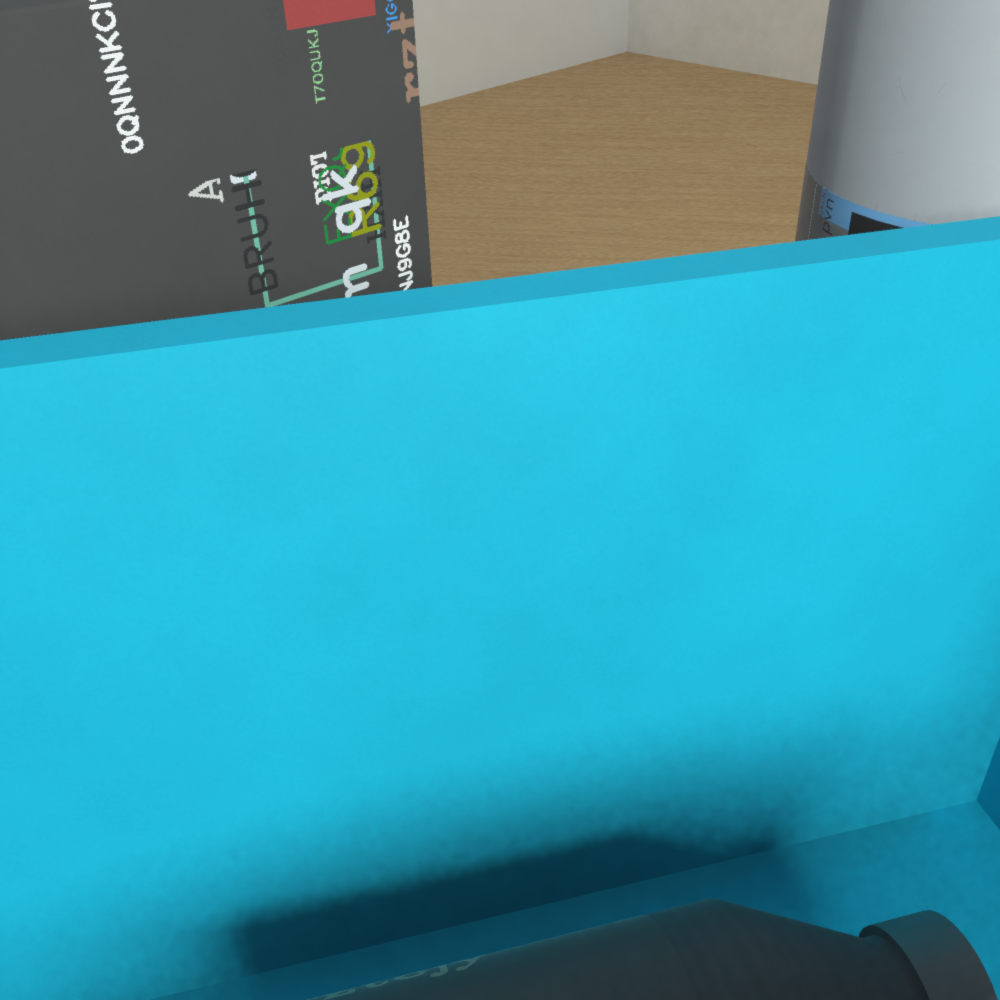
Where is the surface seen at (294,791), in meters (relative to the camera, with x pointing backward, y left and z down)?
(-0.218, 0.044, 0.062)

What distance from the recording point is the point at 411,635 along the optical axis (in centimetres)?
20.2

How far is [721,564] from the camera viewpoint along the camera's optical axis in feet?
0.695

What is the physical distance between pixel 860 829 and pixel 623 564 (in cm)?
13.0

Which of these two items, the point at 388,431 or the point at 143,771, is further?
the point at 143,771

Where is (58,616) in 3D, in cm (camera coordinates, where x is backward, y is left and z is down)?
(-18.0, 7.7, 2.0)

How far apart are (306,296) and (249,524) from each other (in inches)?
5.11

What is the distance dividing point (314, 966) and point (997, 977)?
6.46 inches

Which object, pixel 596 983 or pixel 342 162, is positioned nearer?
pixel 596 983

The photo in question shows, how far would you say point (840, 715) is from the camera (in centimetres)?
25.0

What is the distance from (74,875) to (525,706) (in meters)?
0.101

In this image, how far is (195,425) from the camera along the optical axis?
0.166 metres

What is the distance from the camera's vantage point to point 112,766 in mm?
202

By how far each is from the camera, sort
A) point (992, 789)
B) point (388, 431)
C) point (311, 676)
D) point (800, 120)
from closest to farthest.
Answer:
point (388, 431) < point (311, 676) < point (992, 789) < point (800, 120)

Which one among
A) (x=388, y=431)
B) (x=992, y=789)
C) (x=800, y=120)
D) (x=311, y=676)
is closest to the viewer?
(x=388, y=431)

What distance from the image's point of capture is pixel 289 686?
202 millimetres

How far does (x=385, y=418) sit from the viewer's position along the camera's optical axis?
174mm

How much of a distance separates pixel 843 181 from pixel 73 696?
0.669 ft

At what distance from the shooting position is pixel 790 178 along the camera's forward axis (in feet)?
9.204

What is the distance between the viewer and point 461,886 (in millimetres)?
251

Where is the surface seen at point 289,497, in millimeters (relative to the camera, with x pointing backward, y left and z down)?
(-178, 36, 0)

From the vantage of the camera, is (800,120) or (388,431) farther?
(800,120)

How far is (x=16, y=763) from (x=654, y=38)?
14.170 feet
